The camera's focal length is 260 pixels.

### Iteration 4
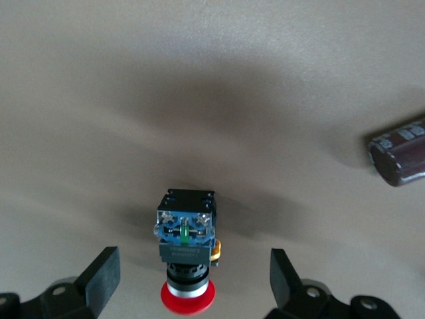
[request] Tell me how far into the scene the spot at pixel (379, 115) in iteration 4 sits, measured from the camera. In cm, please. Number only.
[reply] 14.9

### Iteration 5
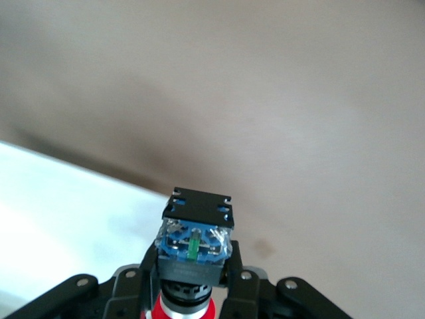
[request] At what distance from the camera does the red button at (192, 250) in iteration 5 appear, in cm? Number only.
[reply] 12.5
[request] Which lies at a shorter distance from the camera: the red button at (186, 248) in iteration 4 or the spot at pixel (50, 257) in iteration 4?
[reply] red button at (186, 248) in iteration 4
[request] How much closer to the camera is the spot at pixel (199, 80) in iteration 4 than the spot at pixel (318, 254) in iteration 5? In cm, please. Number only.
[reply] 24.9
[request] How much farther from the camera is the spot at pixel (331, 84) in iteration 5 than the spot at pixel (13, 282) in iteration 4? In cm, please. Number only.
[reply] 16.0
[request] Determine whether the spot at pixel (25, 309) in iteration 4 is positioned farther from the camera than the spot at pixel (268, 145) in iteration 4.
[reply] no
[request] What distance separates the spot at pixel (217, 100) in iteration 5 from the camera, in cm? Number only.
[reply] 38.9
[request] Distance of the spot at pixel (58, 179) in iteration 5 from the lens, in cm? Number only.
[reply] 32.2
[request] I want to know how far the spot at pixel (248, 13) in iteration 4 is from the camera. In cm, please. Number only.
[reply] 13.5
